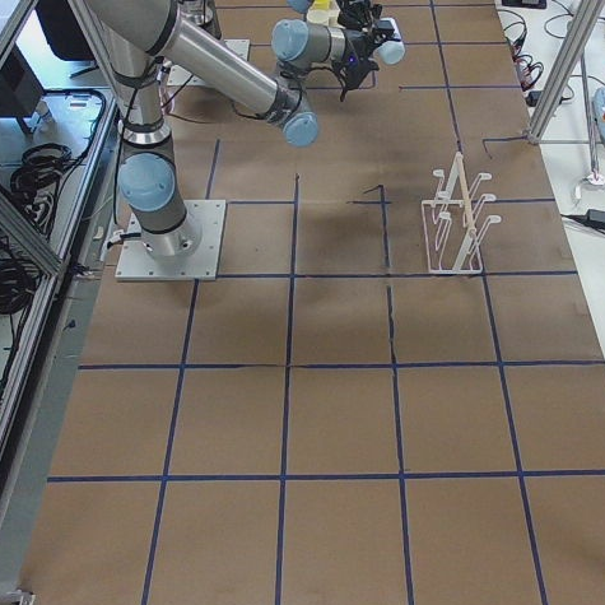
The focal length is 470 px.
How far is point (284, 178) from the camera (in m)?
1.341
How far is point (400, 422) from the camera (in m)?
0.999
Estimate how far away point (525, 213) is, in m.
1.266
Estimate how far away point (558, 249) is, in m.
1.213
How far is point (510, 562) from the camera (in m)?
0.866
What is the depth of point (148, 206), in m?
1.043
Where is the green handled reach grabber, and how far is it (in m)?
(595, 177), 1.412 m
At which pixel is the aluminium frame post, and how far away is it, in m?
(583, 26), 1.101 m
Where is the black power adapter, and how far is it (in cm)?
(601, 219), 133.2 cm
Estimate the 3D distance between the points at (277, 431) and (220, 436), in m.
0.118
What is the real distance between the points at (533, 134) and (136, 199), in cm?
110.5
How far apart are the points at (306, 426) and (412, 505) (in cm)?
26.1
